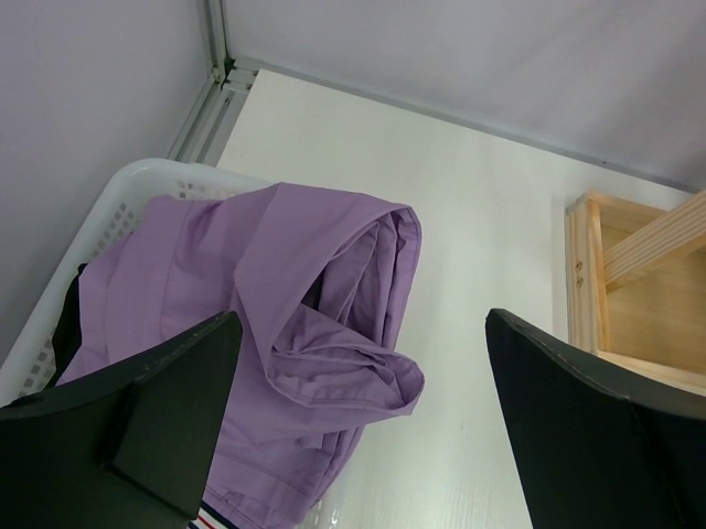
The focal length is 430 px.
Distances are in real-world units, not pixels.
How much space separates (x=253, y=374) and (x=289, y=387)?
29 mm

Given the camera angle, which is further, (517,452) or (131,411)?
(517,452)

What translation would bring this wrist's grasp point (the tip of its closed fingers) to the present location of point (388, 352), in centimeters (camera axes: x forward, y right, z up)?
(14.1, 1.9, -3.9)

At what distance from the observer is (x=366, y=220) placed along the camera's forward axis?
0.913ft

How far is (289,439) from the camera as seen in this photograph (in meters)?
0.317

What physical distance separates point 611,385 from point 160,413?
0.093 metres

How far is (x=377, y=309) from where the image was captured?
0.314 metres

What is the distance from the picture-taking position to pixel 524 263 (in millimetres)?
561

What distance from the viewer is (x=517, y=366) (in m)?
0.118

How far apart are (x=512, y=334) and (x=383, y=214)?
0.172 metres

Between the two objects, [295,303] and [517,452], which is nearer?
[517,452]

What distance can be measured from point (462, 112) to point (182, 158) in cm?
41.4

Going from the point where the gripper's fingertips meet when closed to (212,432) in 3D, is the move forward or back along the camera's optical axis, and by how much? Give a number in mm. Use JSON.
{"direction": "back", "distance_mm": 25}

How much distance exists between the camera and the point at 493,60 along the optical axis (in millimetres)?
576

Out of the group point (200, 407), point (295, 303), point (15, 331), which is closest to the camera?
point (200, 407)

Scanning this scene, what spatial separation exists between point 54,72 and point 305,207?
24.0 cm

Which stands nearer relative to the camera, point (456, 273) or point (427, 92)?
point (456, 273)

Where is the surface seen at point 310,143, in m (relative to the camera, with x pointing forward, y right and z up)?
(0.587, -0.066, 0.165)

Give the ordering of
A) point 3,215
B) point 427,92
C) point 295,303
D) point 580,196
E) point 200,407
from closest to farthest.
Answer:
point 200,407 < point 295,303 < point 3,215 < point 580,196 < point 427,92

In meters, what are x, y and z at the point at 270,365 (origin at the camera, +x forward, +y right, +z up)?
(0.270, -0.055, -0.063)

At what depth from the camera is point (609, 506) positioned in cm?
7.5

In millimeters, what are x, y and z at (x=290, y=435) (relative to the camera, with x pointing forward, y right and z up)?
(293, -46, -117)

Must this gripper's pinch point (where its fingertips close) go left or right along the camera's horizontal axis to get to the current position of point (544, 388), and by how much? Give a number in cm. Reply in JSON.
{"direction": "right", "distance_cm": 4.3}

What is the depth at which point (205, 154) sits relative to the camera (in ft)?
1.867

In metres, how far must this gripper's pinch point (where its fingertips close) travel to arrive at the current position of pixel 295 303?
0.119

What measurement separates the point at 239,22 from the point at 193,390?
0.628 meters

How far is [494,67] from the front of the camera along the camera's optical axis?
58.6cm
